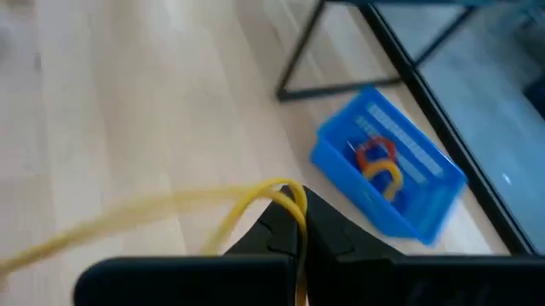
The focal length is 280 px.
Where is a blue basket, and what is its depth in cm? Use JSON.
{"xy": [430, 179], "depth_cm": 33.7}
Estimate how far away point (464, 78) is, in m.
2.023
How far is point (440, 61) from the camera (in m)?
2.030
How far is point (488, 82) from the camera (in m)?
2.086
